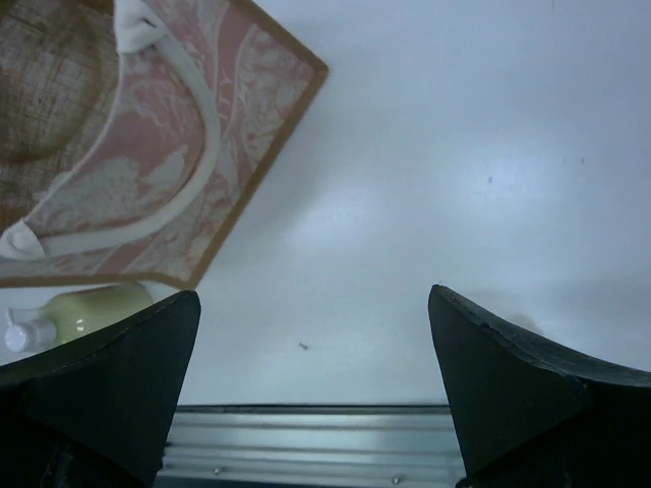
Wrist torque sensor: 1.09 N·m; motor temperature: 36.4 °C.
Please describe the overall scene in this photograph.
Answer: A pale, glossy surface fills most of the view, with a pink and white patterned fabric item that has brown edging and a curved white handle at the upper left. A bottle of pale yellowish liquid with a white top lies beside it on the left. Two dark gripper fingers reach in from the lower corners, and a ridged metallic strip runs along the bottom.
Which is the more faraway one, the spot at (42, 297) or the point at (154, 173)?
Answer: the spot at (42, 297)
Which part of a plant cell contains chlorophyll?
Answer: The chloroplast
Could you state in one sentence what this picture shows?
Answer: The picture shows a robot gripper's dark fingers above a pale surface on which a patterned fabric item and a small bottle are lying.
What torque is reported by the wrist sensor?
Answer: The wrist sensor reports a torque of 1.09 N·m.
